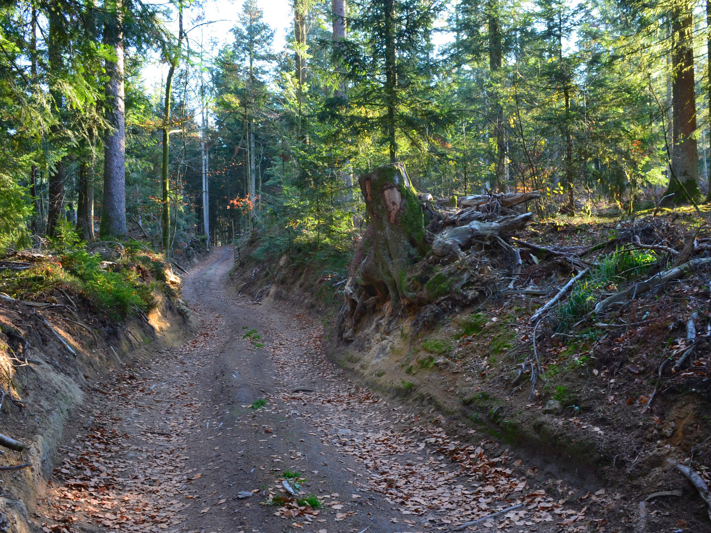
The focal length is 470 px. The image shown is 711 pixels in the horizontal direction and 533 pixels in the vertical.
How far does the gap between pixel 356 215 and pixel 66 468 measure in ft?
53.3

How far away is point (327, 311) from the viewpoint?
18.8 metres

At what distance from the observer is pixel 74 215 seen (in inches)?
1261

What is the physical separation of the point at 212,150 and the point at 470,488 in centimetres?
4539

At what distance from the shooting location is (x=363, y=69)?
1578cm

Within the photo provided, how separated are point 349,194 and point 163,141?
844 centimetres

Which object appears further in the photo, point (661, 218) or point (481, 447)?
point (661, 218)

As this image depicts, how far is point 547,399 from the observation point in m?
6.53

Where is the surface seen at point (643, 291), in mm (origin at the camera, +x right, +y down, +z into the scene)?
(4423, 384, 7256)

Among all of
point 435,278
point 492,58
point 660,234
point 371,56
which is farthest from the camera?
point 492,58

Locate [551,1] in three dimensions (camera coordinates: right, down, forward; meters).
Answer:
(7.69, -10.38, 18.46)

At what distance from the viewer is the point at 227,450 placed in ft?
23.4

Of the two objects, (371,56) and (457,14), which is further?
(457,14)

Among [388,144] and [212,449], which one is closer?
[212,449]

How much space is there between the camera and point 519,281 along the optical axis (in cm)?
998

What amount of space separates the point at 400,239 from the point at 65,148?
10566 millimetres

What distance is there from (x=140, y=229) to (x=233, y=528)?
81.1ft

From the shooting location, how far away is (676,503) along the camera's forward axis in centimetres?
444

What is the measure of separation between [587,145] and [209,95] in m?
11.5

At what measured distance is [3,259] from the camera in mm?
10153

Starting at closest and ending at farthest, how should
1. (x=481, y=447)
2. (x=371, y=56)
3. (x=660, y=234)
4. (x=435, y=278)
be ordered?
(x=481, y=447) → (x=660, y=234) → (x=435, y=278) → (x=371, y=56)

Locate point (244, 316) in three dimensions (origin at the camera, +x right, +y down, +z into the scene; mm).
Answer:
(-5155, 2294, 21685)

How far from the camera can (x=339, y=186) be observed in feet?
65.3
